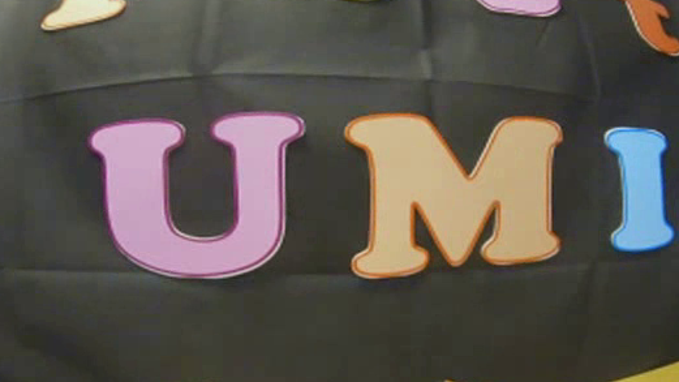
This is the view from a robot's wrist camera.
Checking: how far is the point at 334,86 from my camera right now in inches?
23.2

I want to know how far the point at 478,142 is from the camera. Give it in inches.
23.6

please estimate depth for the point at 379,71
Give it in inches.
23.5

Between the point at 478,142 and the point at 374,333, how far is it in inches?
14.5

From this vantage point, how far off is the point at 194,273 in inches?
22.4

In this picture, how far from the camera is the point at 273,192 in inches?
22.9

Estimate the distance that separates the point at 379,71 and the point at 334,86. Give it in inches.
3.0

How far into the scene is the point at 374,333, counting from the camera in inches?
23.6

